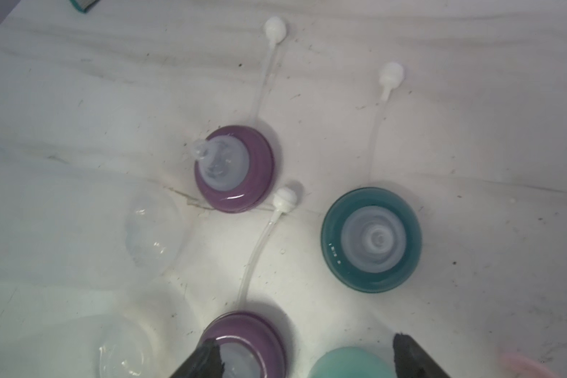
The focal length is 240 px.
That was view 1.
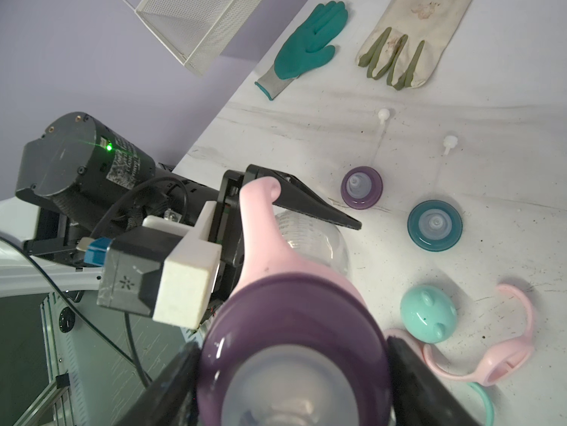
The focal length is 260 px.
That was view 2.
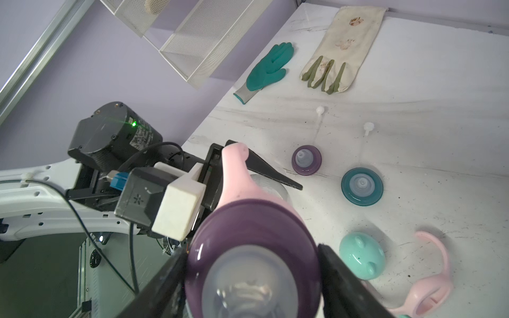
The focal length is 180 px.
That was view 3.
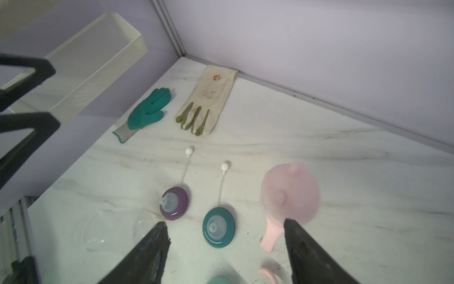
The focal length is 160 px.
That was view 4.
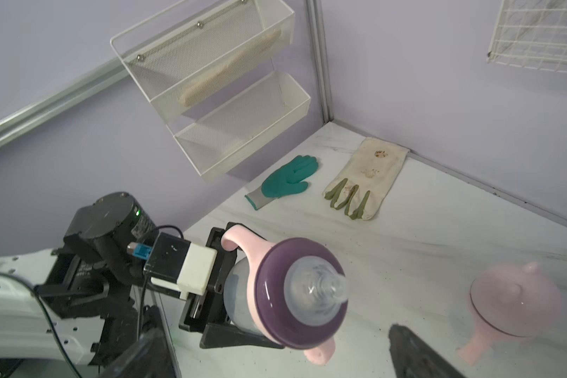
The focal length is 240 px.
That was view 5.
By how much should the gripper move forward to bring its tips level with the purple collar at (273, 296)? around 0.042 m
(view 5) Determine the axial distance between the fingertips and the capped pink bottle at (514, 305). around 0.111 m
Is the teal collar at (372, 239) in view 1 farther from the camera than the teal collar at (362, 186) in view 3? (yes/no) no
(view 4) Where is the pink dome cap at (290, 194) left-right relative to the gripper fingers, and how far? right: 0.066 m
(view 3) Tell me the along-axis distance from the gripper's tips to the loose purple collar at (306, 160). around 0.284 m
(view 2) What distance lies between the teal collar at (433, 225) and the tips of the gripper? around 0.318 m
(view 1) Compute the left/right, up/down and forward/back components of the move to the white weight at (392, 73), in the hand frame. right: 0.065 m, then up: 0.093 m, then forward: 0.149 m
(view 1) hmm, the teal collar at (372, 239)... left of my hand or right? right
